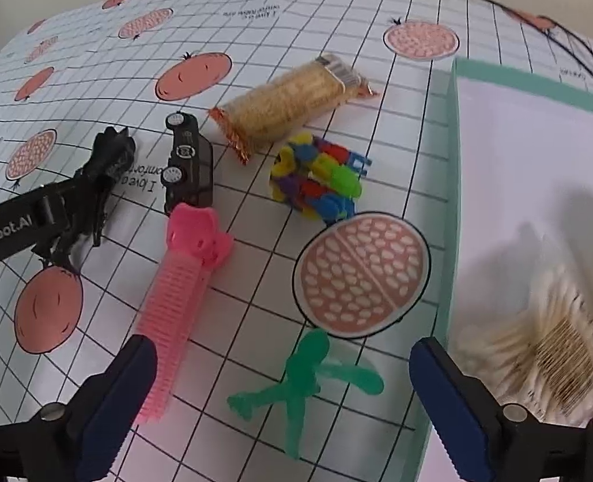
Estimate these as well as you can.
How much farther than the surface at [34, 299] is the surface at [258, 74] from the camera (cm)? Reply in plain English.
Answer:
That's about 6.3 cm.
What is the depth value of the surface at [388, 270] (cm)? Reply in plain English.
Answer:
Approximately 16.9 cm.
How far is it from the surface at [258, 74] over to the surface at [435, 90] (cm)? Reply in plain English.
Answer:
I get 13.5 cm.
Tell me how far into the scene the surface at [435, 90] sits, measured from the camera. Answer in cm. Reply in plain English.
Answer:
Around 22.1 cm.
